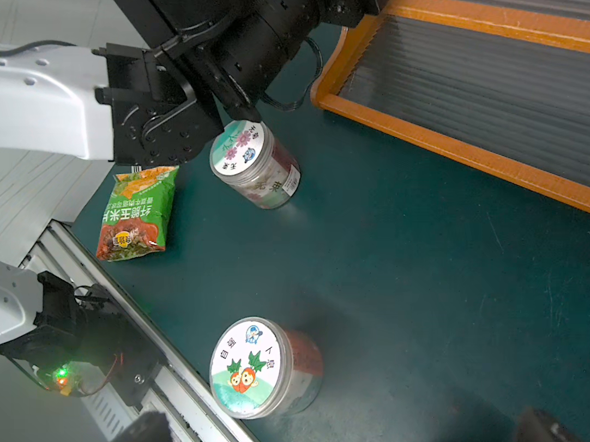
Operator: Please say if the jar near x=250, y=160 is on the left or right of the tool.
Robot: left
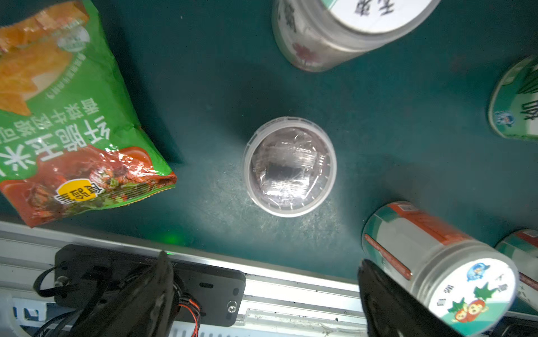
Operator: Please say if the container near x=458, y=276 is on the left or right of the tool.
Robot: right
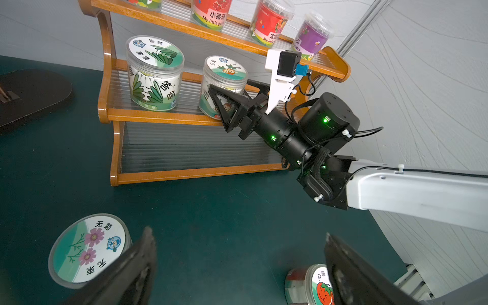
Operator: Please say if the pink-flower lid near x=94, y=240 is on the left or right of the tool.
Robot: left
